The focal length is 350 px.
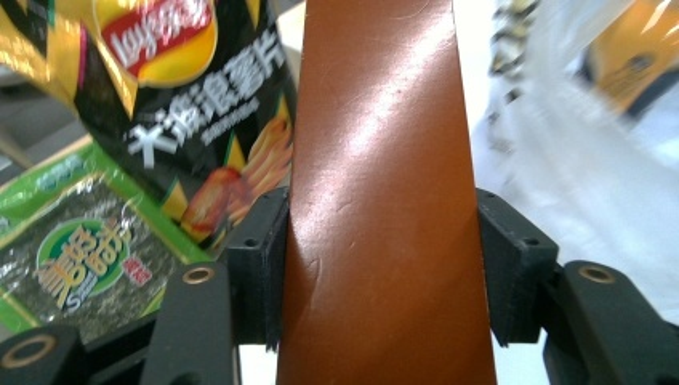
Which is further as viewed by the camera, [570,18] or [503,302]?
[570,18]

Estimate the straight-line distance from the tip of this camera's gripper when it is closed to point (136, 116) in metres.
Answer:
0.144

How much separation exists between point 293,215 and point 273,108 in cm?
16.8

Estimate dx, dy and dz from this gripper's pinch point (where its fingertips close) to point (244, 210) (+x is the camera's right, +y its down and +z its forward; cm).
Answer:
(-8.0, 0.6, 14.2)

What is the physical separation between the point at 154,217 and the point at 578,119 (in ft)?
0.926

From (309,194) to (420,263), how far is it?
3.1cm

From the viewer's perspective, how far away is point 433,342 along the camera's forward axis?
0.244 ft

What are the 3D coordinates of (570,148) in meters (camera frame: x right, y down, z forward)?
(0.144, -0.028, 0.216)

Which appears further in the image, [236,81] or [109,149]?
[236,81]

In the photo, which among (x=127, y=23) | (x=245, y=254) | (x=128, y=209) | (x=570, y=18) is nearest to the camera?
(x=245, y=254)

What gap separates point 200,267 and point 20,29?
164mm

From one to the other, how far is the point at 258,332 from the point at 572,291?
60 mm

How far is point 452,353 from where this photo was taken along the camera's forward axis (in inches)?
2.90

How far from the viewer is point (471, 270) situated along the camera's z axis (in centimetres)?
8.0

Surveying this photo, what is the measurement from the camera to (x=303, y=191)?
3.46 inches

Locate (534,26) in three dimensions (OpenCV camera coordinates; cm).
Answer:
(12.4, -10.6, 22.0)

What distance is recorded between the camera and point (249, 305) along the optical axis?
7.0cm

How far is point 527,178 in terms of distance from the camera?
24.3 cm

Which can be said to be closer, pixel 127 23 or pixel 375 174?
pixel 375 174

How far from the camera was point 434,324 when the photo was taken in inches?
2.98

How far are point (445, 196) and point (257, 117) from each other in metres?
0.173

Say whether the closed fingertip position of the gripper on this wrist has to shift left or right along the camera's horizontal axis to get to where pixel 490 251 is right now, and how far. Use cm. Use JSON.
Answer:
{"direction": "right", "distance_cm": 2.4}

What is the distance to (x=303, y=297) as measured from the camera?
79mm

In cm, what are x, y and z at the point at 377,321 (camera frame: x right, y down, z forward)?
(0.8, 2.8, 7.6)

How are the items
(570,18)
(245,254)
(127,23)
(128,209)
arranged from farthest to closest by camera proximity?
(128,209) → (570,18) → (127,23) → (245,254)

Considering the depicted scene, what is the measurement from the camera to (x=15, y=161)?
3.735 ft

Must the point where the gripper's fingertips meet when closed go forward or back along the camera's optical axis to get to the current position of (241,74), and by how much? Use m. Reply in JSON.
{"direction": "forward", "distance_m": 0.099}
